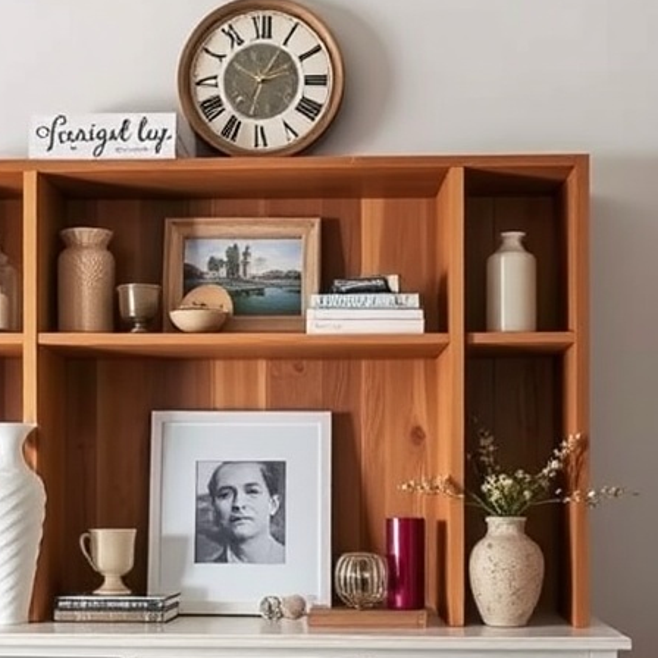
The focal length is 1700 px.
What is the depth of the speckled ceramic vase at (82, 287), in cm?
380.5
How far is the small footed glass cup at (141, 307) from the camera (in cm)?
379.3
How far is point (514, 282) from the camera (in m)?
3.680
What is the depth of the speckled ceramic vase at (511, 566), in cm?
351.8
